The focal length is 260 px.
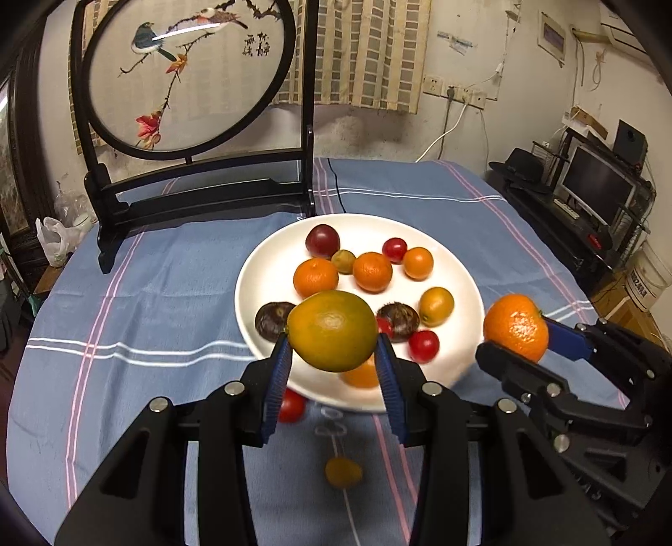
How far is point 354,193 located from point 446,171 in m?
0.303

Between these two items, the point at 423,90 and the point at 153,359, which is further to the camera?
the point at 423,90

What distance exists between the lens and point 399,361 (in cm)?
9.5

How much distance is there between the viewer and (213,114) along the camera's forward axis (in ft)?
0.866

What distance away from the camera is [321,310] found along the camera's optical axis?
105 mm

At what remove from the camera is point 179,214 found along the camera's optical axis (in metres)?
0.343

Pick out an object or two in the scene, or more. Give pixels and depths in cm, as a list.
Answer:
- cloth [168, 273]: 28.9 cm
- small yellow fruit [343, 473]: 14.2 cm
- white plate [261, 269]: 27.6 cm

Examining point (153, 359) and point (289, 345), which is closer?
point (289, 345)

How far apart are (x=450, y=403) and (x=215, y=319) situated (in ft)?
0.794

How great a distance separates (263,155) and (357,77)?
624 millimetres

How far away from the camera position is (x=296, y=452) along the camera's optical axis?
167mm

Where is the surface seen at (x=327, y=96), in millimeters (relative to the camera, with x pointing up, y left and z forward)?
(644, 15, 763)

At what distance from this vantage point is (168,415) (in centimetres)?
6.0

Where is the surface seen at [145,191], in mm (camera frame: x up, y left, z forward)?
(189, 416, 442)

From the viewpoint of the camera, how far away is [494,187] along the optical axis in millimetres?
1096

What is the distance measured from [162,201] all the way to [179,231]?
0.057 m

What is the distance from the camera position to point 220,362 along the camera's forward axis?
20.9 cm

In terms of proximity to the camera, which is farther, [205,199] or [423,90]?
[423,90]
